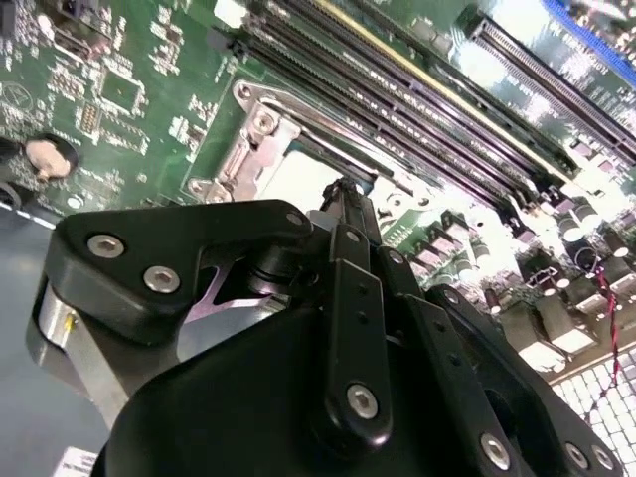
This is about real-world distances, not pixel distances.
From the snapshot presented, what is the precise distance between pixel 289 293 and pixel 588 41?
13.4 cm

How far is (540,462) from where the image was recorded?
80 millimetres

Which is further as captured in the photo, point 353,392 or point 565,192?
point 565,192

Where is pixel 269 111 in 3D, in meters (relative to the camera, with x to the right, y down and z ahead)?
(-0.019, -0.051, 0.161)

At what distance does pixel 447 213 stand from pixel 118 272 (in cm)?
15.7

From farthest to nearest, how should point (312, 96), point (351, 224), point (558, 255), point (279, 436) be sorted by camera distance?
point (558, 255)
point (312, 96)
point (351, 224)
point (279, 436)

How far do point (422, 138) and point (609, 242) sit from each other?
0.356ft

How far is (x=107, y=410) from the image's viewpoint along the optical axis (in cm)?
7.0

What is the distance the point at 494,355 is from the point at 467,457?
0.047 meters

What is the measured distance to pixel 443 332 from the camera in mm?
93

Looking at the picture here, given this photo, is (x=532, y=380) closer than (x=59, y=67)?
Yes

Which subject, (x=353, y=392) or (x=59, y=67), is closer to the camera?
(x=353, y=392)

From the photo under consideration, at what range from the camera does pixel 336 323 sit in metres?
0.079

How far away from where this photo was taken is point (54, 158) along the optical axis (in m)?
0.184

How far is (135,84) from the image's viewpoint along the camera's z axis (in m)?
0.164

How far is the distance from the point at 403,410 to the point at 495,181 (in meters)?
0.128

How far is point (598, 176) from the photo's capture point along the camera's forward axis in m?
0.172

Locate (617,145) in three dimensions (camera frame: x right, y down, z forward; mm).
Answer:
(118, -35, 152)

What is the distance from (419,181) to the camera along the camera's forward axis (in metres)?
0.178

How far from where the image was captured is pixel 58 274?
0.071 metres

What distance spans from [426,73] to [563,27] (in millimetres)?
48

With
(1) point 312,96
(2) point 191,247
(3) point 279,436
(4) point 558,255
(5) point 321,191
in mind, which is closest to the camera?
(3) point 279,436

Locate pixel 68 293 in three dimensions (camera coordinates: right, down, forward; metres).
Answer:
(-0.046, 0.011, 0.072)
